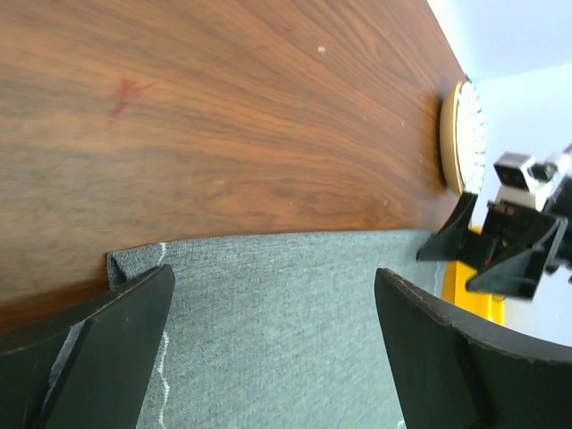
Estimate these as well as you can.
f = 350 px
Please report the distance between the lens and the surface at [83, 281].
Roughly 13.2 cm.
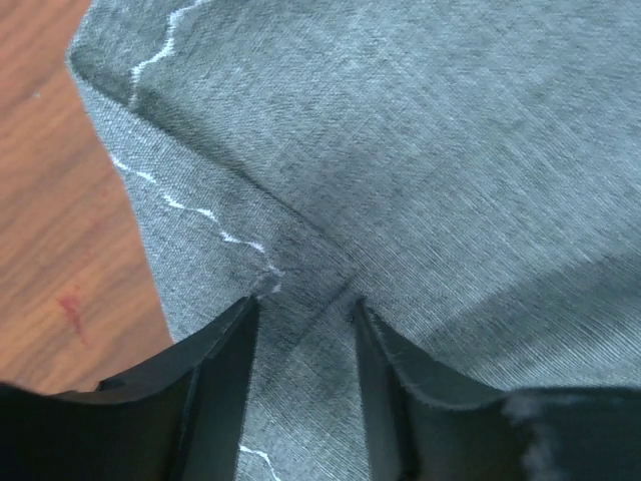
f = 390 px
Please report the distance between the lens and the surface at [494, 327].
Roughly 14.6 cm.
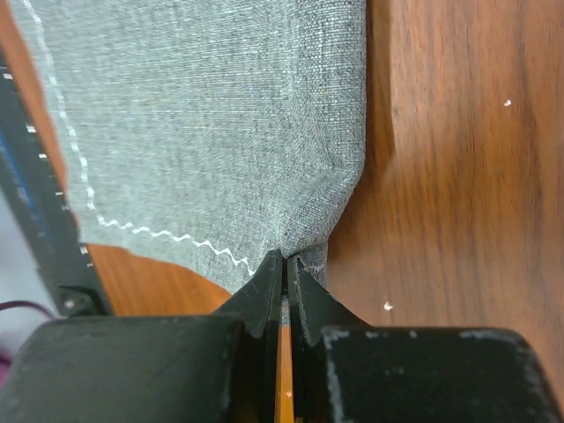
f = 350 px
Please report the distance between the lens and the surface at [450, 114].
Roughly 12.8 cm.
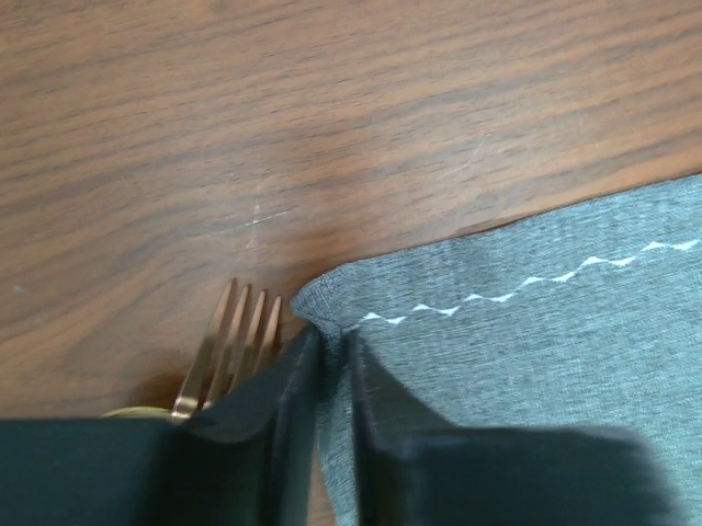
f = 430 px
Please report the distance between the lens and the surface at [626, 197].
Roughly 14.6 cm.
